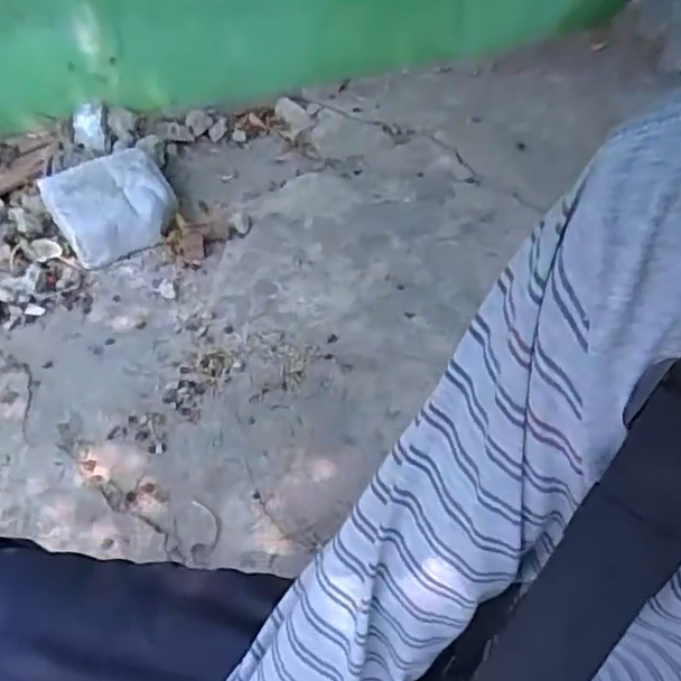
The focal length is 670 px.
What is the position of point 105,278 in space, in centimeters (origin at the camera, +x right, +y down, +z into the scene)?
(-46.6, -12.3, 132.3)

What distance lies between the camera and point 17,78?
58.23 inches

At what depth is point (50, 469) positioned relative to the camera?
1032 millimetres

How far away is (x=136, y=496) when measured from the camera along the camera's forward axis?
101.7cm

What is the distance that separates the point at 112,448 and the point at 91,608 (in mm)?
661

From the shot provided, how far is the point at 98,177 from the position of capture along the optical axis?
1.349m

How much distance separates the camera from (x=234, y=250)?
4.496ft

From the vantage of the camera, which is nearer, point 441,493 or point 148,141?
point 441,493

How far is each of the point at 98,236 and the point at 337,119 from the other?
689mm

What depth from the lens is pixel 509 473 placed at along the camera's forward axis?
0.931 feet

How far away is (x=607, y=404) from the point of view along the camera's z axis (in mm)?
245

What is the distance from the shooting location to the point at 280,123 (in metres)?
1.673

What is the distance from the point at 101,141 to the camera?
4.915 feet

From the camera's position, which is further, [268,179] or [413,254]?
[268,179]

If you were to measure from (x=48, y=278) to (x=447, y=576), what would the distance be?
1175mm

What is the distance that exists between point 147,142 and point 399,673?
137.2 cm

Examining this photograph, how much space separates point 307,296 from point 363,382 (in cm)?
23.8

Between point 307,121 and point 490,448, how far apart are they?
1510 millimetres

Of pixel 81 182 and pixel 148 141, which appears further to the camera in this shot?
pixel 148 141

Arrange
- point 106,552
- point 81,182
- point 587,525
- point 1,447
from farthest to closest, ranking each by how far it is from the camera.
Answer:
point 81,182
point 1,447
point 106,552
point 587,525

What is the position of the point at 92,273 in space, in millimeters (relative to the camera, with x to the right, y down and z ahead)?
(-494, -133, 1327)

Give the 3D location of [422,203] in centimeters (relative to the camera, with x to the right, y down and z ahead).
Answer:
(18.0, -30.1, 146.1)

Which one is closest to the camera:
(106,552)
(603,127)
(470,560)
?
(470,560)
